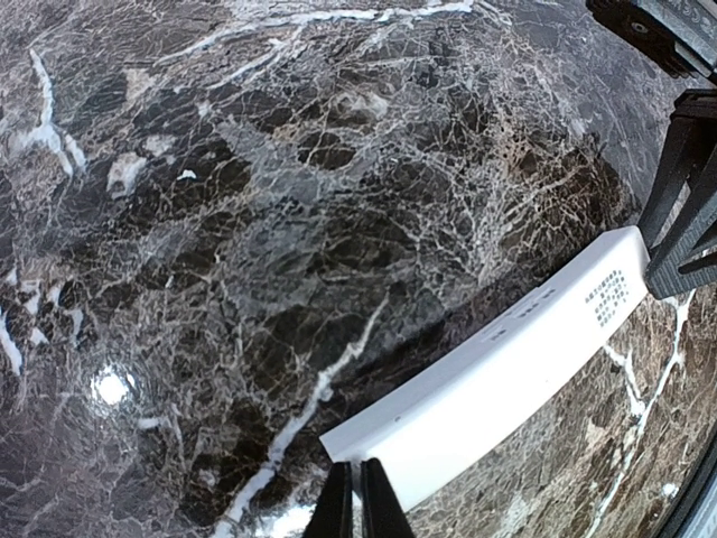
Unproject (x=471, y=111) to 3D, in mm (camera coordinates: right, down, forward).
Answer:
(53, -68, 151)

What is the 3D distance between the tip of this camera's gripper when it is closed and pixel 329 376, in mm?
39

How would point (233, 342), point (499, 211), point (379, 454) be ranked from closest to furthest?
point (379, 454)
point (233, 342)
point (499, 211)

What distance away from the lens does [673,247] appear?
0.12 metres

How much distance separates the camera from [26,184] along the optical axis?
106mm

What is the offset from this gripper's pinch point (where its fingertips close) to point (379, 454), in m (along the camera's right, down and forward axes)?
(0.006, -0.003, 0.006)

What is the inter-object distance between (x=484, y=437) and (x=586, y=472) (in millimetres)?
96

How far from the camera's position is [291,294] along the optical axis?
0.12 metres

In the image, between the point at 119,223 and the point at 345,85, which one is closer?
the point at 119,223

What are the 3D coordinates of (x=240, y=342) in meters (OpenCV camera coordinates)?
(-0.035, 0.023, 0.119)

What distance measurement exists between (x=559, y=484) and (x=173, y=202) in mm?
201

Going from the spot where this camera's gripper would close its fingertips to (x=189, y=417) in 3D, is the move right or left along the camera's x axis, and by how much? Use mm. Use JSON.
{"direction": "left", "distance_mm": 55}

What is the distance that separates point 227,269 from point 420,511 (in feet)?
0.38

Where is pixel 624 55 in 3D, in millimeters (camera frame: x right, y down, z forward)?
(196, -153, 194)

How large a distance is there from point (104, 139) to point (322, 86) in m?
0.08

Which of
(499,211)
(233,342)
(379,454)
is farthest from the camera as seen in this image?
(499,211)

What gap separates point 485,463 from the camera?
134 mm

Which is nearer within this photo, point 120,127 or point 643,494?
point 120,127

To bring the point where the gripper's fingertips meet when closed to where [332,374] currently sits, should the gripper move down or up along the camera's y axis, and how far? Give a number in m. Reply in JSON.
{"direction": "up", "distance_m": 0.019}

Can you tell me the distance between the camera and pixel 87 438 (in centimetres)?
10.3

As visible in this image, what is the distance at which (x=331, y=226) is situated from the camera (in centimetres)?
13.1

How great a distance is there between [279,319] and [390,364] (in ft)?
0.14

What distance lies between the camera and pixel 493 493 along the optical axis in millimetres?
134

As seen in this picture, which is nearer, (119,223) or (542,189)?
(119,223)

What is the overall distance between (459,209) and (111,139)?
13.4 centimetres

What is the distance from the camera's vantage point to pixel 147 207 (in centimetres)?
11.7

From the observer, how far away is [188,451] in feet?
0.36
